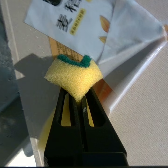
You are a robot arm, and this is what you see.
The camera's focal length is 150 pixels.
What distance is the surface at (1, 93) from the camera at? ~37.3 centimeters
Is the distance from the camera to the surface at (18, 47) greater than the distance to the surface at (6, 70)? Write 1 for yes and 0 for no. 0
Say how far the surface at (2, 77) is from the surface at (18, 47). ~22.8 centimeters
Kindly provide the distance between the surface at (6, 70) and the surface at (2, 33). ~10.1 centimeters
Say the depth of the surface at (2, 33). ~38.6 centimeters
depth of the surface at (2, 77) ~37.9 centimeters
How far away does the surface at (0, 90) sit from the point where this was shot? ~37.3 centimeters
What is the distance between the camera and the surface at (9, 93)? ~38.5 centimeters
